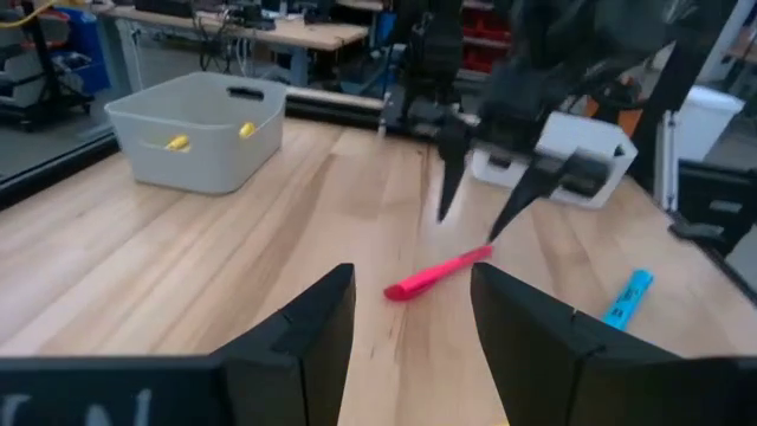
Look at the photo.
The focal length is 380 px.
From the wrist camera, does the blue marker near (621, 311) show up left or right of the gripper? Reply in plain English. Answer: Compared with the jaws, the blue marker near (621, 311) is off to the right.
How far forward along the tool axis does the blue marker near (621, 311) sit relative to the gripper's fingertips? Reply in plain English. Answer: The along-axis distance from the fingertips to the blue marker near (621, 311) works out to 17.3 centimeters.
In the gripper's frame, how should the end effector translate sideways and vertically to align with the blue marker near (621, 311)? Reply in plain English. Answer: The in-plane displacement from the gripper axis to the blue marker near (621, 311) amounts to 18.8 centimeters to the right and 12.6 centimeters down.
